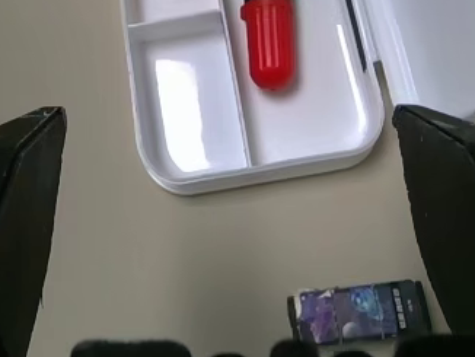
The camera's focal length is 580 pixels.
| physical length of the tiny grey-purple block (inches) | 1.6 |
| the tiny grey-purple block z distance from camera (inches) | 7.0 |
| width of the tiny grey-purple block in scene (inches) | 0.6 |
